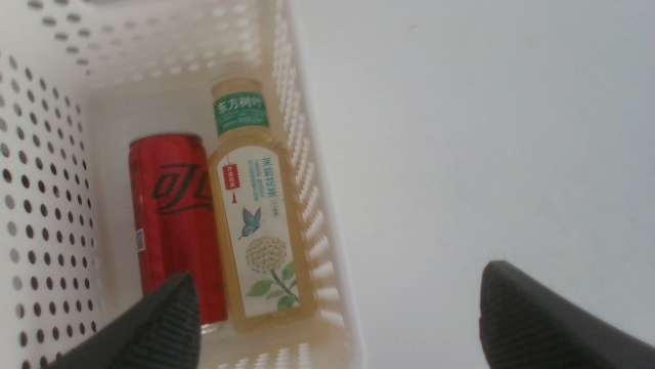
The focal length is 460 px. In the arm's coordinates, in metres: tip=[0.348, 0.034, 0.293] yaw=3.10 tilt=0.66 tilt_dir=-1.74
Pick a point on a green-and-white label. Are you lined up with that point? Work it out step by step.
Green-and-white label: pixel (256, 214)
Going straight down, the gripper lands at: (308, 316)
Offset right in the image: about -0.035 m
Offset up in the image: about 0.066 m
Image right, in the arm's axes = (cos(yaw), sin(yaw)) = (cos(3.10), sin(3.10)) = (-0.999, 0.042)
Image up, in the arm's axes = (-sin(yaw), cos(yaw)) = (-0.042, -0.999)
Move = offset right * image right + offset up * image up = -0.035 * (-0.999, 0.042) + 0.066 * (-0.042, -0.999) = (0.032, -0.067) m
Goal = tip + move = (0.348, 0.034) + (0.032, -0.067) = (0.380, -0.033) m
Distance to move = sqrt(0.032^2 + (-0.067)^2) = 0.074 m
Lined up (within 0.02 m)? 0.074 >= 0.02, so no
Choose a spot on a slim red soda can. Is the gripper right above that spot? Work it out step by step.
Slim red soda can: pixel (175, 231)
Going straight down, the gripper lands at: (308, 316)
Offset right in the image: about -0.087 m
Offset up in the image: about 0.056 m
Image right, in the arm's axes = (cos(yaw), sin(yaw)) = (cos(3.10), sin(3.10)) = (-0.999, 0.042)
Image up, in the arm's axes = (-sin(yaw), cos(yaw)) = (-0.042, -0.999)
Move = offset right * image right + offset up * image up = -0.087 * (-0.999, 0.042) + 0.056 * (-0.042, -0.999) = (0.085, -0.060) m
Goal = tip + move = (0.348, 0.034) + (0.085, -0.060) = (0.433, -0.026) m
Distance to move = sqrt(0.085^2 + (-0.060)^2) = 0.104 m
Lined up (within 0.02 m)? 0.104 >= 0.02, so no
